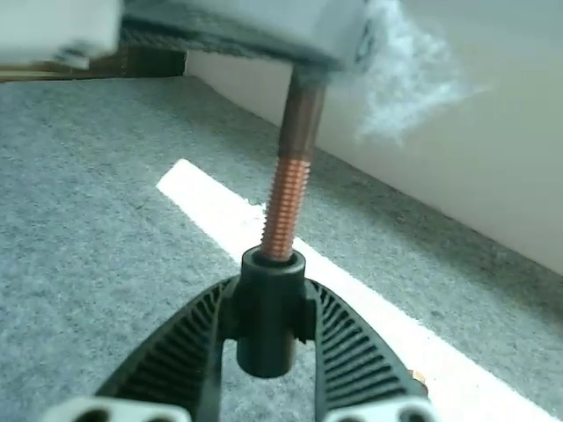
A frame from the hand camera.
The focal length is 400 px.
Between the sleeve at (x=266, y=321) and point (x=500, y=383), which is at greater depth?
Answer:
point (x=500, y=383)
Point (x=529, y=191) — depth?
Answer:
approx. 41.0 centimetres
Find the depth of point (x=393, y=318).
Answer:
approx. 30.8 centimetres
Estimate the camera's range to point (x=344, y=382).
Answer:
approx. 8.3 centimetres
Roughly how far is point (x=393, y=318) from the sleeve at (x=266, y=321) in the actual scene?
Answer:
approx. 22.0 centimetres
